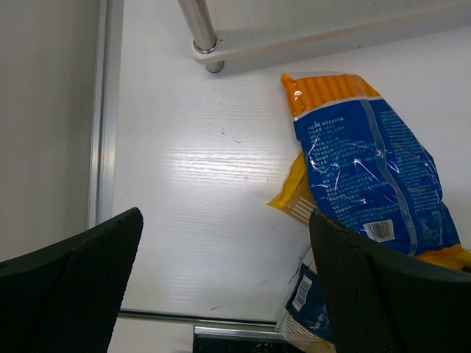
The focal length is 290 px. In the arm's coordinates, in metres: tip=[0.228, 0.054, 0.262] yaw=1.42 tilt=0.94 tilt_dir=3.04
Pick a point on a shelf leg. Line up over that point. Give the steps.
Shelf leg: pixel (195, 11)
Where the gripper would land: (244, 201)
Error right in the picture: about -0.040 m
Error up in the picture: about 0.180 m
Picture right, in the arm's axes = (cos(yaw), sin(yaw)) = (cos(1.42), sin(1.42)) = (0.150, 0.989)
Picture up, in the arm's axes = (-sin(yaw), cos(yaw)) = (-0.989, 0.150)
Move = error right * picture right + error up * picture up = -0.040 * (0.150, 0.989) + 0.180 * (-0.989, 0.150) = (-0.184, -0.013) m
Target = tip + move = (0.228, 0.054) + (-0.184, -0.013) = (0.044, 0.041) m
Length of the move = sqrt((-0.184)^2 + (-0.013)^2) = 0.184 m
Lined up before the move (within 0.02 m)? 0.184 >= 0.02, so no
